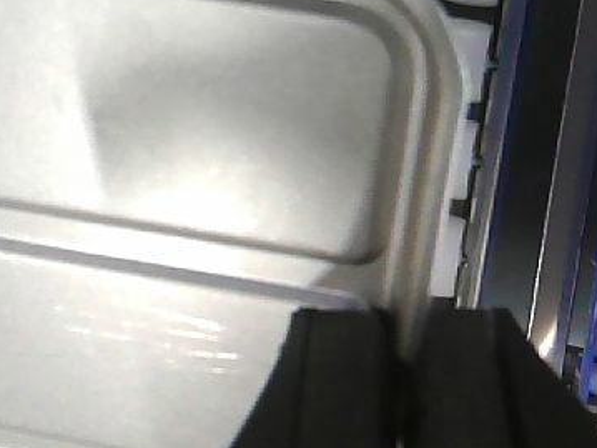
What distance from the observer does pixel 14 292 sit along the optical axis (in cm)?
15.1

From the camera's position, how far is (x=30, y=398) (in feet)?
0.515

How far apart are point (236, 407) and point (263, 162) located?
0.044 metres

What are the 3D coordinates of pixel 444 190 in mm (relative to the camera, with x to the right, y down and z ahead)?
(22, -5, 122)

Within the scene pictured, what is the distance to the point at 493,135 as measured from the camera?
11.03 inches

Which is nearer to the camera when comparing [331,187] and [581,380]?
[331,187]

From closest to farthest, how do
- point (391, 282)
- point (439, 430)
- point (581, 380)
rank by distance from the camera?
point (439, 430), point (391, 282), point (581, 380)

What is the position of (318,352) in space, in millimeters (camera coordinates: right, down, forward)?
(3, 15, 102)

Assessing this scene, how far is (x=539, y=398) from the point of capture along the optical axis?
8.9 cm

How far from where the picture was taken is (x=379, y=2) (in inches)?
4.59

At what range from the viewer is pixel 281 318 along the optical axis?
0.139 meters

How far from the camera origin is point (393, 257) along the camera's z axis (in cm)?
12.3

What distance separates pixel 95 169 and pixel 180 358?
0.116 feet

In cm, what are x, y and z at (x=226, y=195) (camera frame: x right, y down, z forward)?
(-1.1, -0.5, 13.6)

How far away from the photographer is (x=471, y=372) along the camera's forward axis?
0.314 feet

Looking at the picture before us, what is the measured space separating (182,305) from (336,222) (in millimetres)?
32

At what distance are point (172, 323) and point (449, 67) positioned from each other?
0.213 ft

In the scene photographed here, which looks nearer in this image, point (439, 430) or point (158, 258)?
point (439, 430)

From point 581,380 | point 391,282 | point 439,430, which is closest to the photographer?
point 439,430

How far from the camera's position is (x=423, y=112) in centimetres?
12.1

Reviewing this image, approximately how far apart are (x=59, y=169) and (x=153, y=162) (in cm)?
1.7

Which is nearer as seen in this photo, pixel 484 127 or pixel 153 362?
pixel 153 362
